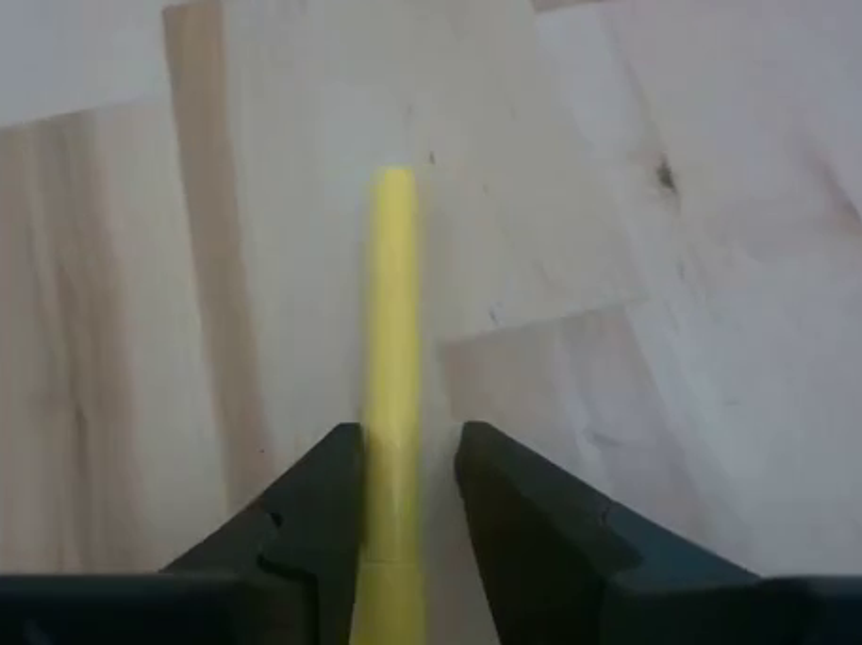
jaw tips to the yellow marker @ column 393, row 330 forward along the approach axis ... 1 cm
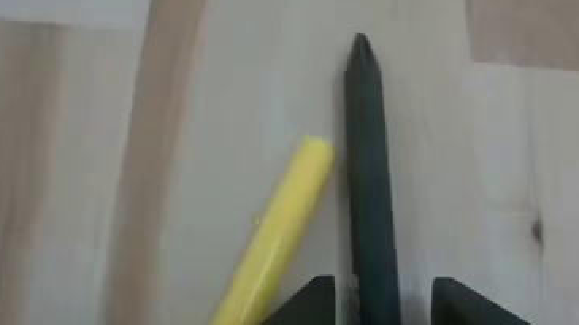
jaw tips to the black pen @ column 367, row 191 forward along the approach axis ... 2 cm
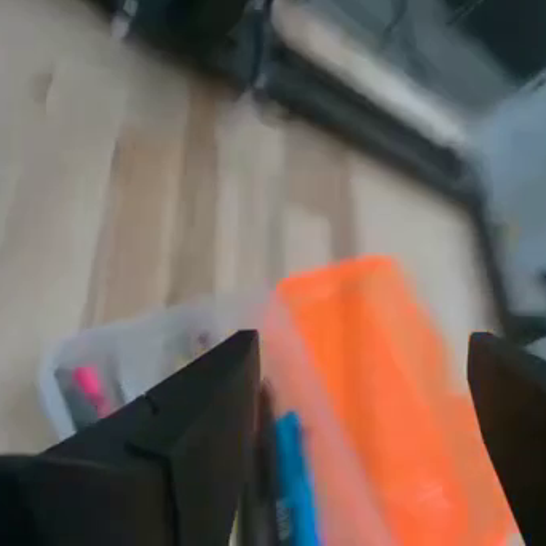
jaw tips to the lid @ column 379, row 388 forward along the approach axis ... 22 cm
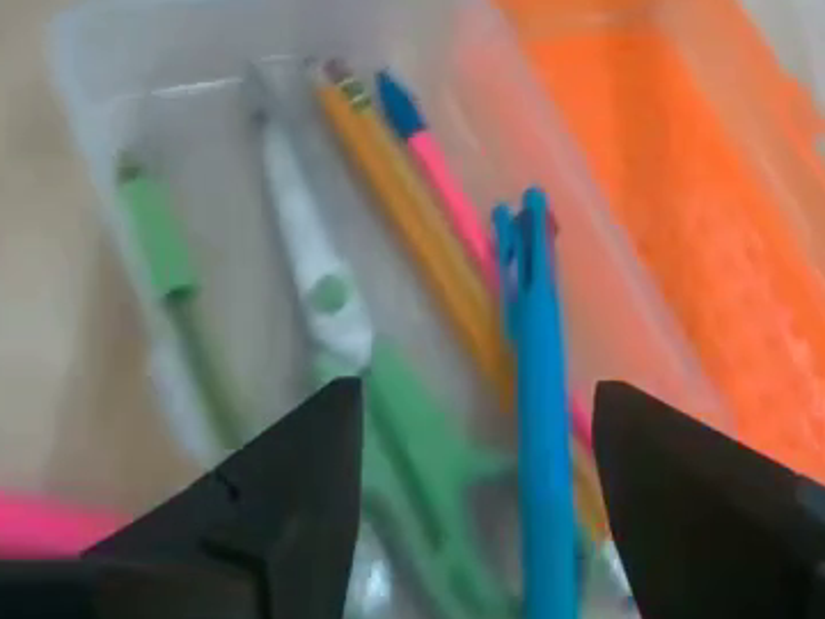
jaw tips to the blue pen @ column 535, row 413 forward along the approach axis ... 8 cm
